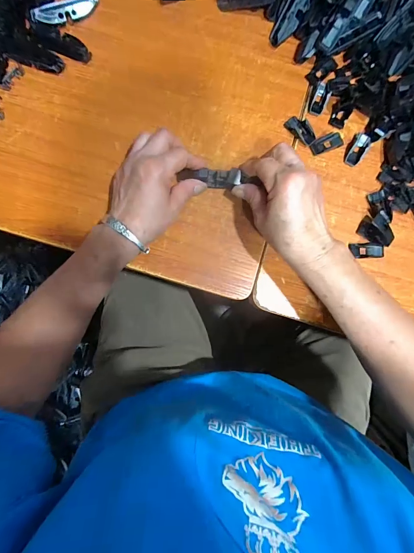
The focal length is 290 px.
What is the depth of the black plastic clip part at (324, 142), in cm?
36.7
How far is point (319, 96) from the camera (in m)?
0.361
